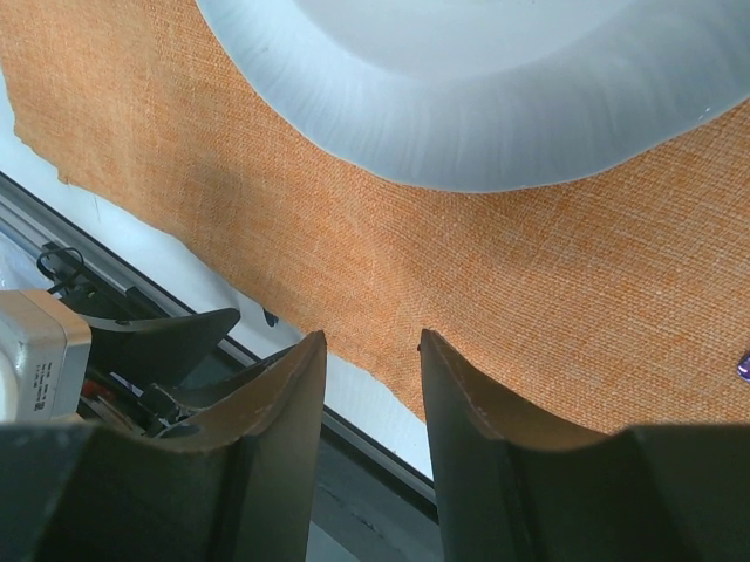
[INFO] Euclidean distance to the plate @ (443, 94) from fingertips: 8cm
